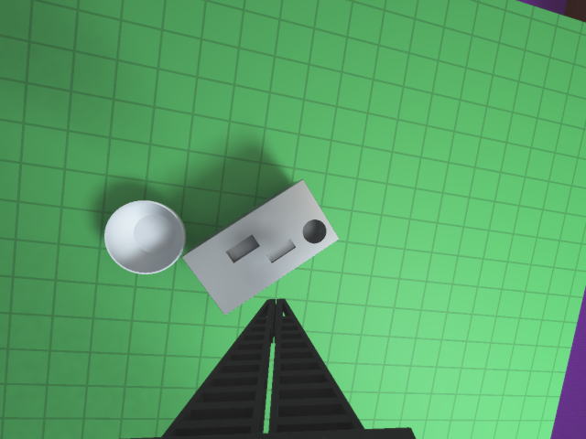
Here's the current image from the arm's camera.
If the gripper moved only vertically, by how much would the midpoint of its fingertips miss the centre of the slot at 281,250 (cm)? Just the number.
1.8
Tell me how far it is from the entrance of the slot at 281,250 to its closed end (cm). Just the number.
0.5
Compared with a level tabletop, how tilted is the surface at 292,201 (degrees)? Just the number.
0
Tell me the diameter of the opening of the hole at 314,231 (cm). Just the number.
2.6
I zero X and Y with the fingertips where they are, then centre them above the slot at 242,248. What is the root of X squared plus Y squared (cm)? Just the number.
2.7
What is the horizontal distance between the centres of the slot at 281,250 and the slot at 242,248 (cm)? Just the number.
3.9
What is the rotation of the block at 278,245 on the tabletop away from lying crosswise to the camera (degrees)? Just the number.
32
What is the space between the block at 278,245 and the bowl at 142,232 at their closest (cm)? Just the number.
0.8
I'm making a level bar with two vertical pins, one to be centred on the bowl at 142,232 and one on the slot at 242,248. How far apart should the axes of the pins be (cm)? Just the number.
10.6
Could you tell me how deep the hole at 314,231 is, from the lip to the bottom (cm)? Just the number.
3.2
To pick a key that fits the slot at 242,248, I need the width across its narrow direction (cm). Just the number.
1.5
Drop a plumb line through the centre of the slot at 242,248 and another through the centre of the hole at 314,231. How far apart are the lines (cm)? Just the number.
7.6
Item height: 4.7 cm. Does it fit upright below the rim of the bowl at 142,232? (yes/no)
no
